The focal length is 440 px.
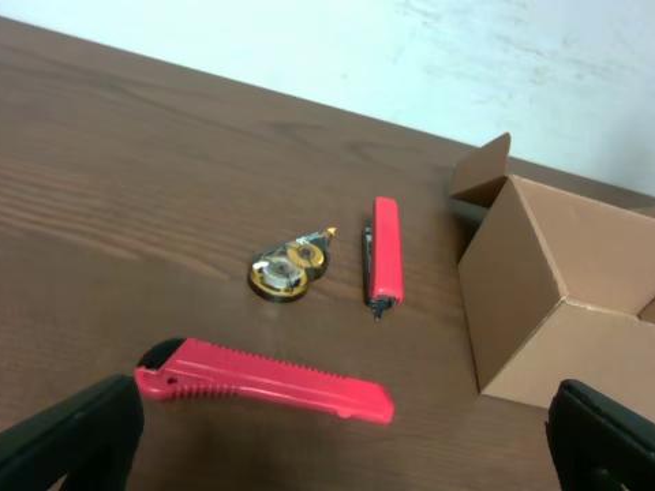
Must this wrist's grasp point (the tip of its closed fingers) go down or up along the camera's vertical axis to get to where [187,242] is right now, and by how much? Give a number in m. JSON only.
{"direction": "up", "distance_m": 0.037}

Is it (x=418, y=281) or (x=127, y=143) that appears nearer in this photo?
(x=418, y=281)

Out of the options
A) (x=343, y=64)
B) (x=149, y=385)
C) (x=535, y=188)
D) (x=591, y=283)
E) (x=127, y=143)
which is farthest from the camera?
(x=343, y=64)

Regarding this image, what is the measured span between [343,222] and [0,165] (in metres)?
0.28

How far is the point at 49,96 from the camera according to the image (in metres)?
0.44

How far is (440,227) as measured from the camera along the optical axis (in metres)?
0.44

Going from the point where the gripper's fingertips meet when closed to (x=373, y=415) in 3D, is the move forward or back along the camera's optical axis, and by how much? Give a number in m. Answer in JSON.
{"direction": "forward", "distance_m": 0.164}

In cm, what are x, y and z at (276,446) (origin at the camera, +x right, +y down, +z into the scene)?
(-2.7, 10.9, 23.9)

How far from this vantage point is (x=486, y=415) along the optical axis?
0.941ft

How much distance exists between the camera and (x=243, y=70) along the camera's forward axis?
57.2cm

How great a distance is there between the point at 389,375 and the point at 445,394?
0.131ft

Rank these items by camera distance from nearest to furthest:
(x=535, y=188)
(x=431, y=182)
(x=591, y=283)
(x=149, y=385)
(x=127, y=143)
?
(x=149, y=385) → (x=535, y=188) → (x=591, y=283) → (x=127, y=143) → (x=431, y=182)

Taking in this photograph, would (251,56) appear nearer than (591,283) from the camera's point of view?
No

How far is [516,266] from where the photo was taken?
0.967 feet

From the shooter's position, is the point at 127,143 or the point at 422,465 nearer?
the point at 422,465

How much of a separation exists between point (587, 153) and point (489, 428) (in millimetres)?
503

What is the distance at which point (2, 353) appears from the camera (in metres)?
0.24

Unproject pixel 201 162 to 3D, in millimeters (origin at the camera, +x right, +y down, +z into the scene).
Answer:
(-118, -78, 421)

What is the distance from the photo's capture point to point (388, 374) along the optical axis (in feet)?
0.96

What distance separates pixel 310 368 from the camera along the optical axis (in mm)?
268

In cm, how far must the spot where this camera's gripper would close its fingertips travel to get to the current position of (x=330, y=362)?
19.8

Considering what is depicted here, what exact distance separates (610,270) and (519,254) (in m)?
0.15

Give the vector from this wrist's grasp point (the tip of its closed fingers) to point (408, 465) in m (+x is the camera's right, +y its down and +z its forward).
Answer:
(0.044, 0.091, 0.154)

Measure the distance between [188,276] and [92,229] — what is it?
0.08 meters

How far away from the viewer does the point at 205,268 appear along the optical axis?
323 millimetres

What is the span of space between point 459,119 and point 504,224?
31.5 centimetres

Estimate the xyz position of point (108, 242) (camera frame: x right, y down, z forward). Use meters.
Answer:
(-0.155, -0.002, 0.319)
